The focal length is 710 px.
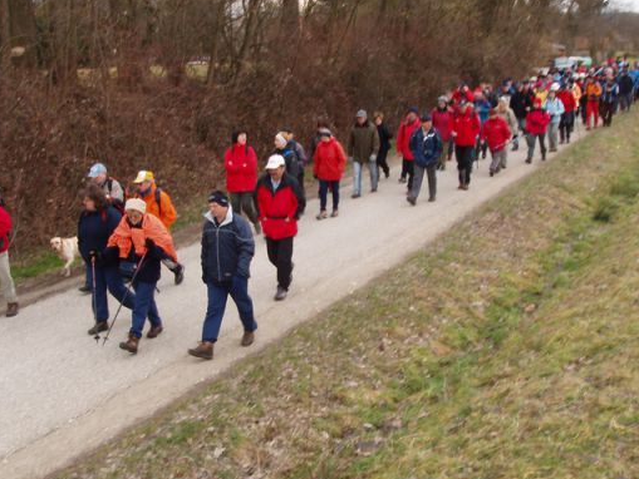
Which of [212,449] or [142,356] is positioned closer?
[212,449]

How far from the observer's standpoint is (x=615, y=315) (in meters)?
7.38

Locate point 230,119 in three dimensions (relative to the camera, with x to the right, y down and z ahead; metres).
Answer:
(-2.30, -3.09, 18.16)

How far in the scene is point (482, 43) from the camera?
1298 inches

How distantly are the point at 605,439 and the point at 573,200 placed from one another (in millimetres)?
9618

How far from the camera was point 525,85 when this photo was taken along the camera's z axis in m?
22.8

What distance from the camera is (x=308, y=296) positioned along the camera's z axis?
30.0 ft

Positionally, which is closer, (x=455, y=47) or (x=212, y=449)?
(x=212, y=449)

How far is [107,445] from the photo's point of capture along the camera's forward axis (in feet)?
19.0

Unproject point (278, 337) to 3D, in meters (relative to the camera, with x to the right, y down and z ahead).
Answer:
(-0.46, 1.10, 7.89)

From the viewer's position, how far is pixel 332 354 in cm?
728

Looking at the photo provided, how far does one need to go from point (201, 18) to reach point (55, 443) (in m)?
14.0

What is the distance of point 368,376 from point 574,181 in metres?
9.84

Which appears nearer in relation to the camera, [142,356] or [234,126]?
[142,356]

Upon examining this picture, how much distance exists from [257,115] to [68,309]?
1102 centimetres

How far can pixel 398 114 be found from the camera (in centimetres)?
2505

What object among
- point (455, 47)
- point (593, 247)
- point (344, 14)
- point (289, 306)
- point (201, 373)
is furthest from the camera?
point (455, 47)

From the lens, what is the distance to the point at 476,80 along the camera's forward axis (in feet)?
106

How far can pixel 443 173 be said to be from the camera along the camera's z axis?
58.8ft

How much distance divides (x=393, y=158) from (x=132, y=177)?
9016 millimetres

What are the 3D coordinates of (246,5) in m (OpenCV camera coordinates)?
(-1.93, -6.20, 18.66)

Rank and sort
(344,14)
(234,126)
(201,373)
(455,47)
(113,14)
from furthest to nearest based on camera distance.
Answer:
(455,47)
(344,14)
(234,126)
(113,14)
(201,373)

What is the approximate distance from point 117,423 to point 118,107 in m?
9.62
